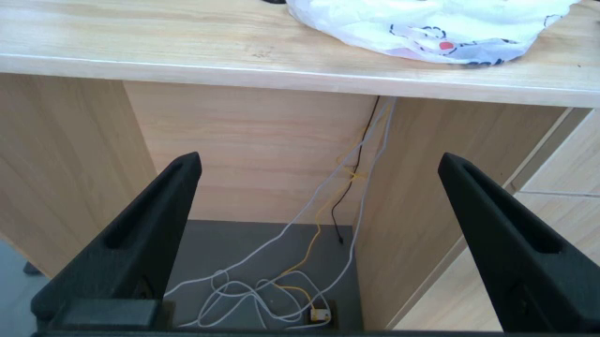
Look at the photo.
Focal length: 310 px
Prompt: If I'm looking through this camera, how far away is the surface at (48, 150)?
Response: 22.7 inches

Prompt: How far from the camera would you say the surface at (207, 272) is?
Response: 43.3 inches

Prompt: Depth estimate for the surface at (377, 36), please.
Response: 11.8 inches

